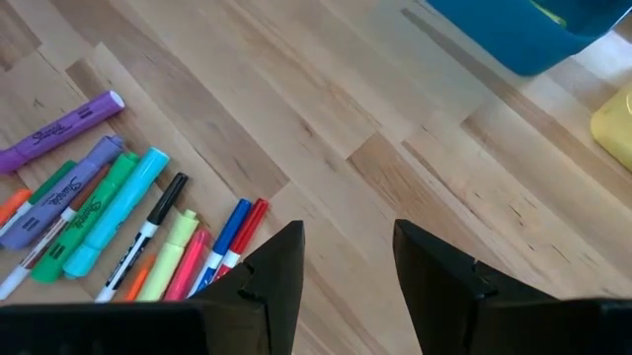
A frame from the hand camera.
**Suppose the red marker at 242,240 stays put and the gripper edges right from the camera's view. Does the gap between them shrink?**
No

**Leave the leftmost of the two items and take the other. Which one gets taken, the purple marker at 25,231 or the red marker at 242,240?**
The red marker

